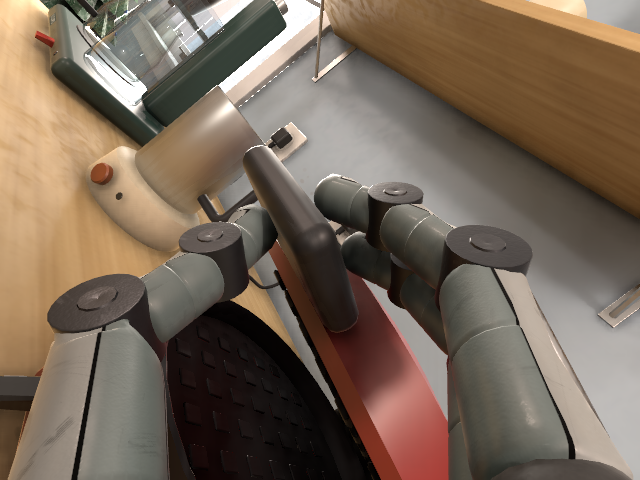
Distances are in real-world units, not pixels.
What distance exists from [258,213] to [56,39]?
60.0 centimetres

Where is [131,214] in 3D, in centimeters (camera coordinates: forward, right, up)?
(35.0, -18.7, 2.5)

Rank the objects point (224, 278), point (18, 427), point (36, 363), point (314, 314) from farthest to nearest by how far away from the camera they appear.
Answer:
1. point (36, 363)
2. point (18, 427)
3. point (314, 314)
4. point (224, 278)

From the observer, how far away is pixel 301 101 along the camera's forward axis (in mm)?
851

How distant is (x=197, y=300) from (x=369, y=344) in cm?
6.6

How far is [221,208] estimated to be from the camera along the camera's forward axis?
30.43 inches

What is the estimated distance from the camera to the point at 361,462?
0.277 metres

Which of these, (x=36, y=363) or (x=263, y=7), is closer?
(x=36, y=363)

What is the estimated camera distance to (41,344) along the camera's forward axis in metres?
0.196

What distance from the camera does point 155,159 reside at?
1.186 feet

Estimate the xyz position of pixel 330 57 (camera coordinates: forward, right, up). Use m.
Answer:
(0.884, 0.026, 0.458)

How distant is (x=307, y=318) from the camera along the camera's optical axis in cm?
13.7

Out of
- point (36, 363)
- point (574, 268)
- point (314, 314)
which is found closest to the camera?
point (314, 314)

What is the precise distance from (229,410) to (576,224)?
501mm

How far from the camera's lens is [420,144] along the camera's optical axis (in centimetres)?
64.7

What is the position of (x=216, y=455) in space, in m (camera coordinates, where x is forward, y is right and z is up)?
(0.172, -0.050, -0.105)

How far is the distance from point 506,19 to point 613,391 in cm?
44.1

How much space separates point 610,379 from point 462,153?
1.238 ft

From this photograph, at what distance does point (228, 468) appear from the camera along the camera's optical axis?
17.0 centimetres

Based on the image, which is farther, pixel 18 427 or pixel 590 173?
pixel 590 173

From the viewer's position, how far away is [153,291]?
85 mm

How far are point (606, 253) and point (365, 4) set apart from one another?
1.938ft

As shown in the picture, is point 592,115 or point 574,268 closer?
point 592,115
